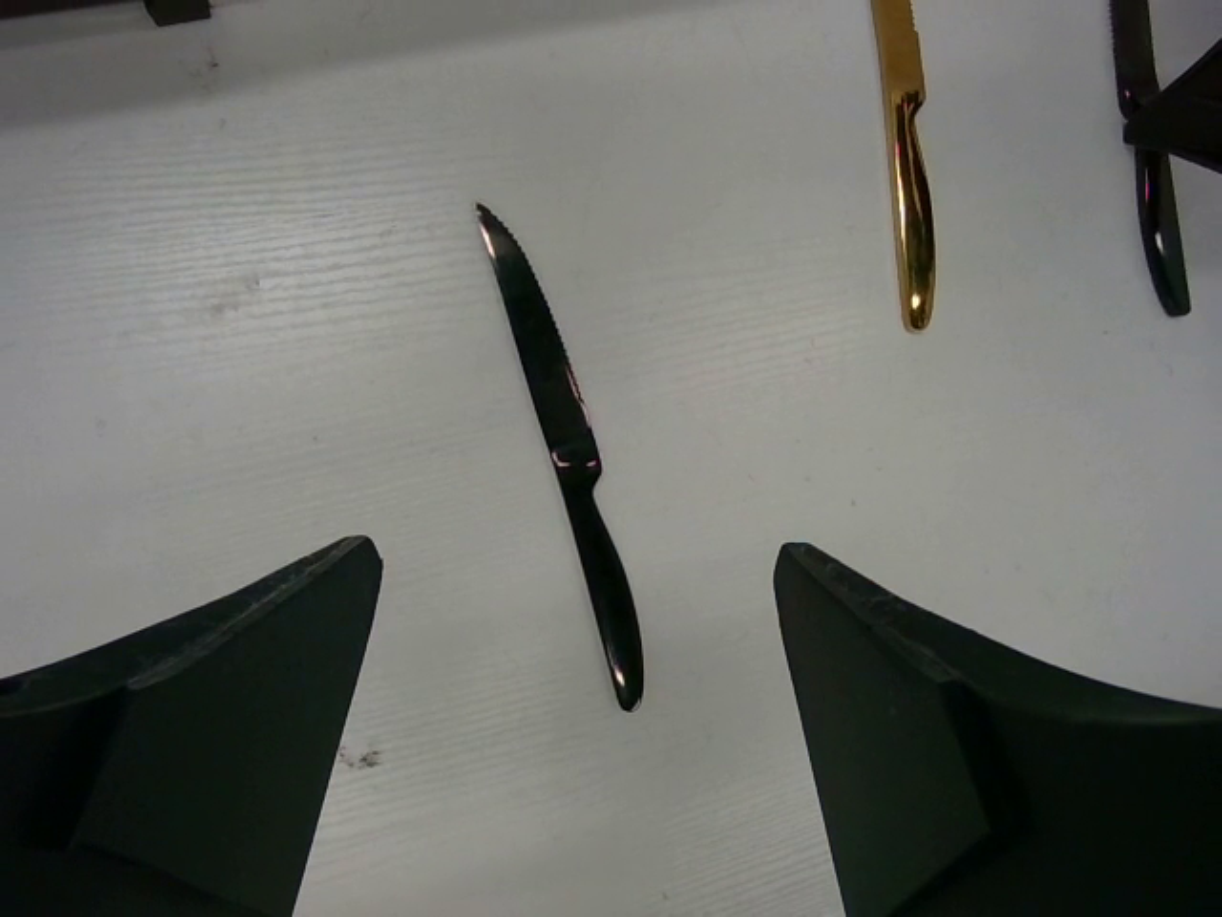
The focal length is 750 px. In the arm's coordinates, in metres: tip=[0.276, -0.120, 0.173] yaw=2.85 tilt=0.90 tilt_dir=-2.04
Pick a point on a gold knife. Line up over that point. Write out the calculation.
Gold knife: at (902, 67)
Going straight down, the gripper lands at: (503, 509)
Offset right in the picture ~ 0.171 m
Offset up in the picture ~ 0.195 m
Picture right, in the arm's axes = (cos(yaw), sin(yaw)) = (cos(2.85), sin(2.85)) = (-0.958, 0.287)
Picture up, in the arm's axes = (-sin(yaw), cos(yaw)) = (-0.287, -0.958)
Move = offset right * picture right + offset up * picture up = 0.171 * (-0.958, 0.287) + 0.195 * (-0.287, -0.958) = (-0.220, -0.138) m
New position = tip + move = (0.276, -0.120) + (-0.220, -0.138) = (0.056, -0.258) m
Distance to move = sqrt((-0.220)**2 + (-0.138)**2) = 0.260 m
Lined up to begin with (within 0.02 m)? 0.260 >= 0.02, so no
